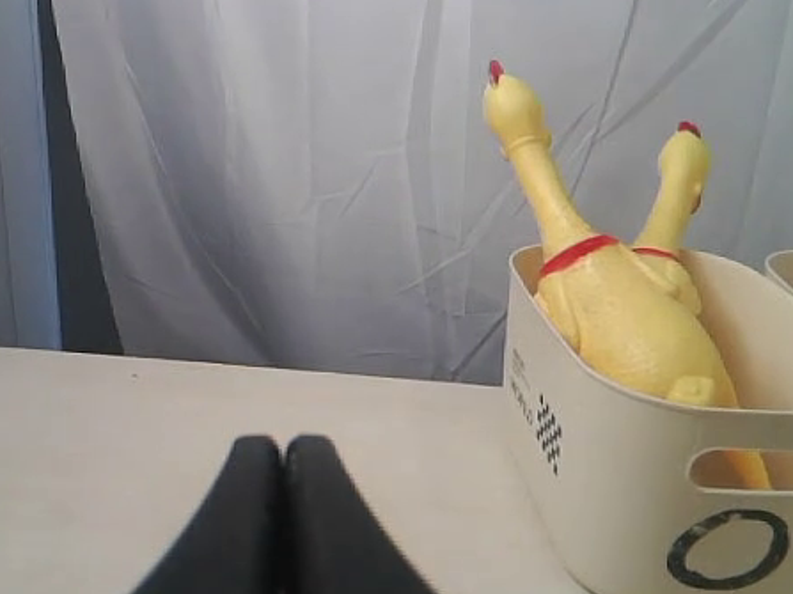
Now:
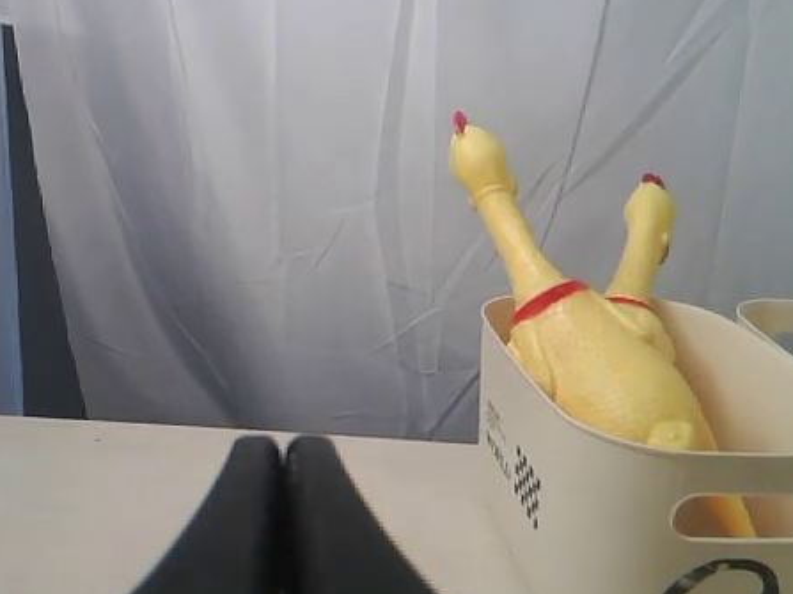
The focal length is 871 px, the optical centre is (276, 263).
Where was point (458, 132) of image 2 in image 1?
[492, 81]
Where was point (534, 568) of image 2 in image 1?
[553, 511]
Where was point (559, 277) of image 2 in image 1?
[589, 231]
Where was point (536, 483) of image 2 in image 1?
[557, 430]
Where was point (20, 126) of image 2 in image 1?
[54, 65]
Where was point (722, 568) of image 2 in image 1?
[735, 517]
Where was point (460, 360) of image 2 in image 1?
[487, 304]
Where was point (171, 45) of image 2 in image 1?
out of view
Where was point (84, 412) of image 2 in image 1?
[120, 347]
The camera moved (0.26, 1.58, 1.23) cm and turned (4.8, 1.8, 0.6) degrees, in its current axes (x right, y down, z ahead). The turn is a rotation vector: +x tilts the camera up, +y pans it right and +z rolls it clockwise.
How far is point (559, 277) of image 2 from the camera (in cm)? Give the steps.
Same point in image 1: (589, 231)
Lens distortion: small
Without the rotation = (589, 231) rotated by (-4.8, -1.8, -0.6) degrees = (559, 301)
Parallax in y = 301 − 277 = 24 px
Pixels from centre = 301 − 263 = 38 px
Depth = (focal length × move down − pixels from centre × move ahead) / parallax = (871 × 1.58 − 38 × 1.23) / 24 = (1376.18 − 46.74) / 24 = 1329.44 / 24 = 55.4 cm
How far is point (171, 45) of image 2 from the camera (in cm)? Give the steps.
Same point in image 1: out of view, so can't triangulate
Estimated depth ≈ 82.3 cm
